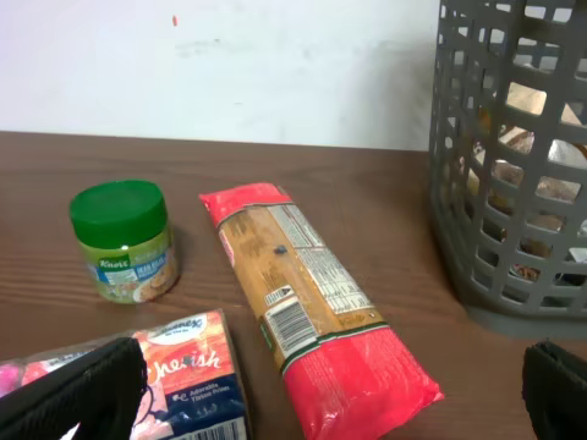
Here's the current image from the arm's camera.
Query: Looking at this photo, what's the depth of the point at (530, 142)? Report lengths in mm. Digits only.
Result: 222
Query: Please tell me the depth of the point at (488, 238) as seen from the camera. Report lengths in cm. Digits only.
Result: 26.3
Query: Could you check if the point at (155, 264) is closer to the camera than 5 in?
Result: no
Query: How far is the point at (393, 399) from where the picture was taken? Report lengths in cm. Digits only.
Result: 23.3
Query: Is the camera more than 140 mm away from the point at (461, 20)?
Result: yes
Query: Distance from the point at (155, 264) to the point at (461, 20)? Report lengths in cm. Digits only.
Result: 30.3
